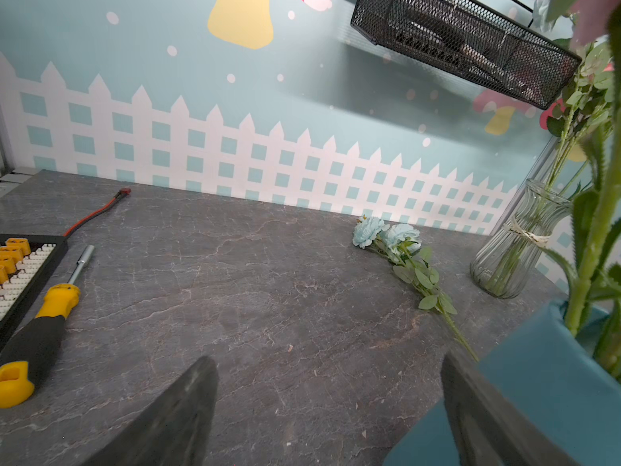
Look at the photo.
Input: If the yellow-handled screwdriver at (28, 357) is towed to the right on screen, is it being pulled toward the blue vase at (591, 417)?
Output: yes
Input: To make space for a caption beside the yellow-handled screwdriver at (28, 357), away from the blue vase at (591, 417), should the image be padded on the left or right edge?
Output: left
Input: Tapping the connector board at (12, 272) on its left edge sends it which way, away from the centre or toward the centre of the image?
Output: toward the centre
Input: If an ultrasonic sensor beside the lens pinged both, which echo would return last: the yellow-handled screwdriver at (28, 357) or the blue vase at (591, 417)?
Output: the yellow-handled screwdriver
